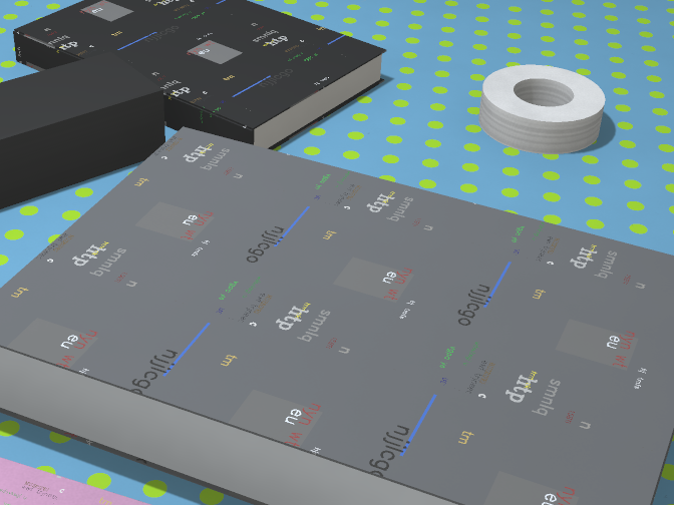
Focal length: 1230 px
Q1. Say how far the book seen at (344,339) is from the block seen at (33,134).
a) 22.5 inches
b) 4.7 inches
c) 7.9 inches
d) 13.3 inches
A1. c)

Q2. Say how far the spot at (0,486) is from the spot at (327,379).
a) 11.5 inches
b) 5.3 inches
c) 2.4 inches
d) 1.1 inches
A2. b)

Q3. Say how far the spot at (39,302) is from the spot at (99,67).
a) 7.5 inches
b) 3.7 inches
A3. a)

